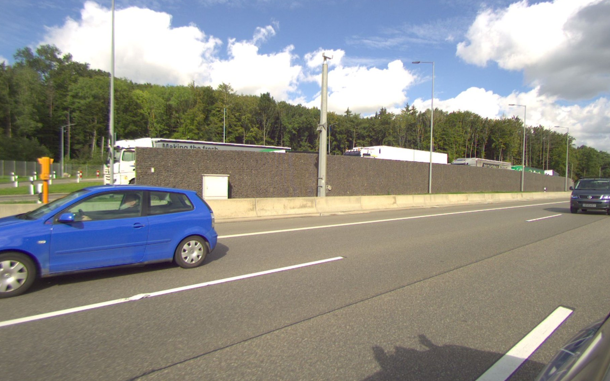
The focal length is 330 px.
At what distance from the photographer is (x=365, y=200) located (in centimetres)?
1926

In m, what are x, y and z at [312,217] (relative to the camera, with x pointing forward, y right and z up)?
(14.73, 0.33, -1.16)

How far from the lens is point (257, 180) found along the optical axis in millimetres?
19431

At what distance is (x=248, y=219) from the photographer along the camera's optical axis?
43.6ft

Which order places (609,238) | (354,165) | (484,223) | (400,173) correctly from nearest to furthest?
(609,238) → (484,223) → (354,165) → (400,173)

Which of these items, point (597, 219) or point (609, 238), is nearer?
point (609, 238)

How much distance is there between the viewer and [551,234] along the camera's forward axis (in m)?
10.4

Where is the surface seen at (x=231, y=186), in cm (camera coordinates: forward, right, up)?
(1872, -412, 24)

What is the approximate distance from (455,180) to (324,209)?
2285 cm

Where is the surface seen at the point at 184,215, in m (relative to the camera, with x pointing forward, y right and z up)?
(5.82, -2.11, -0.42)

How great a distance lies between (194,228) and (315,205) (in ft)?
36.3

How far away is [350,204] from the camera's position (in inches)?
722

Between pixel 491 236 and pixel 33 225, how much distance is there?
34.9ft

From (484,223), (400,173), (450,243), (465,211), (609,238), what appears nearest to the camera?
(450,243)

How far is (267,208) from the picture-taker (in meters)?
14.8

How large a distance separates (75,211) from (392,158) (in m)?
24.7

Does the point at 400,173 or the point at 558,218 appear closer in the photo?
the point at 558,218

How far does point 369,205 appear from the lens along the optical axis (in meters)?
19.4

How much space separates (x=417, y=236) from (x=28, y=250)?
28.7 ft

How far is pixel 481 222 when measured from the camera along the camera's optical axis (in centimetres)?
1364

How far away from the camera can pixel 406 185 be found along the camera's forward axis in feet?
94.3

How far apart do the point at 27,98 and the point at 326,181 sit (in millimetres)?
80075

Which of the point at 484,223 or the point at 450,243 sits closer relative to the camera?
the point at 450,243
